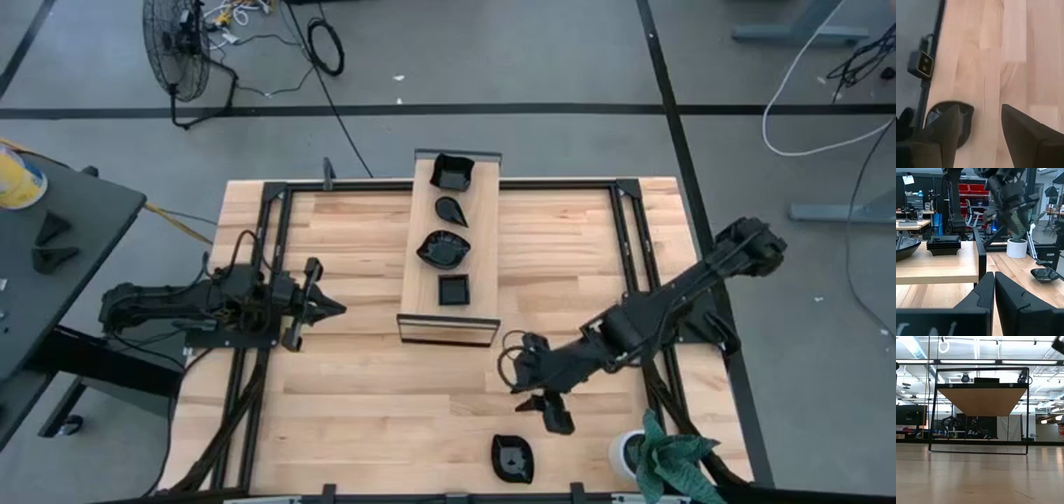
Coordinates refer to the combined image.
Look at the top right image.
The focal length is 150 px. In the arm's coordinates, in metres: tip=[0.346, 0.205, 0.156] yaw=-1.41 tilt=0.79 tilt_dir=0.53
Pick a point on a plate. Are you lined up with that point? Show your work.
Plate: pixel (965, 122)
Where the gripper would land, going straight down: (1006, 128)
Offset right in the image ≈ -0.062 m
Offset up in the image ≈ 0.009 m
Image right, in the arm's axes = (cos(yaw), sin(yaw)) = (cos(-1.41), sin(-1.41)) = (0.160, -0.987)
Image up, in the arm's axes = (-sin(yaw), cos(yaw)) = (0.987, 0.160)
Move = offset right × image right + offset up × image up = -0.062 × (0.160, -0.987) + 0.009 × (0.987, 0.160) = (-0.001, 0.063) m
New position = tip + move = (0.346, 0.205) + (-0.001, 0.063) = (0.345, 0.268) m
Distance to move = √((-0.001)² + 0.063²) = 0.063 m
Lined up (within 0.02 m)? 0.063 ≥ 0.02, so no
